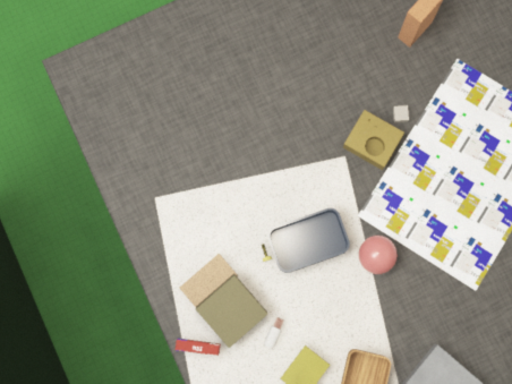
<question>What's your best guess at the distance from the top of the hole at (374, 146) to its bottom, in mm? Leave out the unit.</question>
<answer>17</answer>
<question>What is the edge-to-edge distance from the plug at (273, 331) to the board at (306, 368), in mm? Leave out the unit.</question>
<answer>35</answer>
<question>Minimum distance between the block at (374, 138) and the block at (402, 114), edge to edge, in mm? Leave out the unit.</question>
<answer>13</answer>
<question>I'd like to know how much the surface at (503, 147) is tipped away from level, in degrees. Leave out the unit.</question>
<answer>0</answer>
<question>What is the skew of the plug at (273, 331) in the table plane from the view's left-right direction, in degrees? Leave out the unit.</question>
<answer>66</answer>
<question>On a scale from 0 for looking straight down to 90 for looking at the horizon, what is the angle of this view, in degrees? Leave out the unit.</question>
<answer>8</answer>
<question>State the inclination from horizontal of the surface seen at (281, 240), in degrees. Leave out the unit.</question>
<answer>0</answer>
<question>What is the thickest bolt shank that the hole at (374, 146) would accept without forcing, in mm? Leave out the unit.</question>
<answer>30</answer>
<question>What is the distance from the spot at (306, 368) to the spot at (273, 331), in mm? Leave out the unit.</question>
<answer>73</answer>
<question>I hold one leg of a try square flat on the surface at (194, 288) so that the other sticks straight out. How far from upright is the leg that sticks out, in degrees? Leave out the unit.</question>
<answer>0</answer>
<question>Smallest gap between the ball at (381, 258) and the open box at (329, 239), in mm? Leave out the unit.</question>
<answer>15</answer>
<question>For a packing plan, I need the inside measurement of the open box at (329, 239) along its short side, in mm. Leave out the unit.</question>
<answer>64</answer>
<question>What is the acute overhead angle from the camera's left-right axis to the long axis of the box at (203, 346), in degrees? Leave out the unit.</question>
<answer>8</answer>
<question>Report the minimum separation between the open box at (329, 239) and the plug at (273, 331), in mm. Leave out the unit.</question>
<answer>67</answer>
